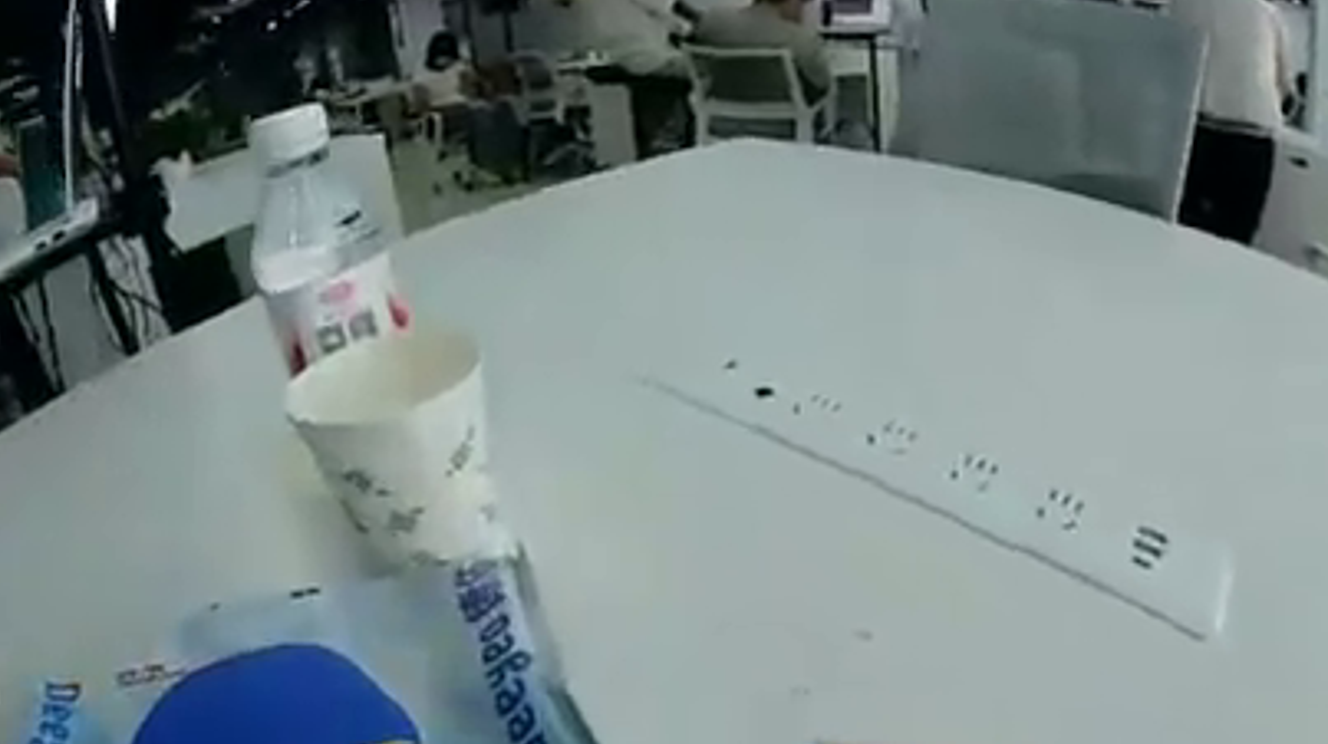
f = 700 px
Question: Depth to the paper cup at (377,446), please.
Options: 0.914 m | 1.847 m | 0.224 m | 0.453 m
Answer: 0.224 m

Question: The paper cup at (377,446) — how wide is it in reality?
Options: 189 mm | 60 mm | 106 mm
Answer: 60 mm

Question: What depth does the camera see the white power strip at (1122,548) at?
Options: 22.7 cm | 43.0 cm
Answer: 22.7 cm

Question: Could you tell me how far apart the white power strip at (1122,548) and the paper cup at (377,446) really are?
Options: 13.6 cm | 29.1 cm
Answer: 29.1 cm

